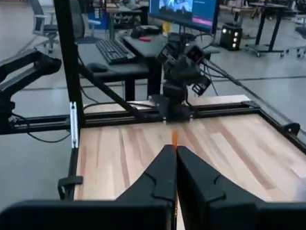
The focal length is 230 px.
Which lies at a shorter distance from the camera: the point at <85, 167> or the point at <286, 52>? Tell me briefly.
the point at <85, 167>
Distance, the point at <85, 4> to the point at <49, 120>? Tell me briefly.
Roughly 401.9 centimetres.
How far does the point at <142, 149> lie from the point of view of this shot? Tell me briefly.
It's 73.5 centimetres away.
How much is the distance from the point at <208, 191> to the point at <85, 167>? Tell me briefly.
About 64.4 centimetres.
